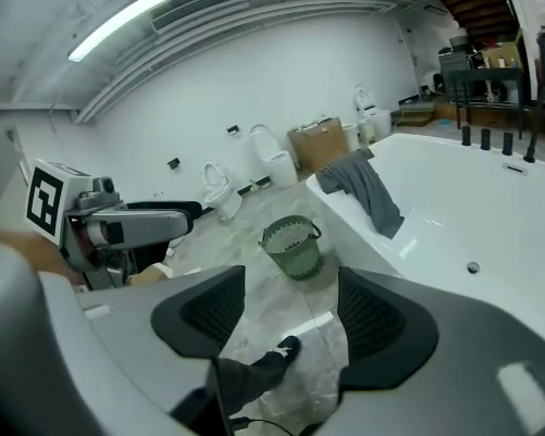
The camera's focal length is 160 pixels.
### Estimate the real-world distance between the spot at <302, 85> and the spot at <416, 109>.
Approximately 232 centimeters

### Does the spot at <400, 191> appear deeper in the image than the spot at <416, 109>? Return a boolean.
False

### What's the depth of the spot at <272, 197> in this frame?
Approximately 226 centimeters

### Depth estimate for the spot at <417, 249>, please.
Approximately 68 centimeters

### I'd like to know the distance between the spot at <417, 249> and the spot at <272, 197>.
Approximately 182 centimeters

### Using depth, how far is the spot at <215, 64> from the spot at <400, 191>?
Approximately 293 centimeters

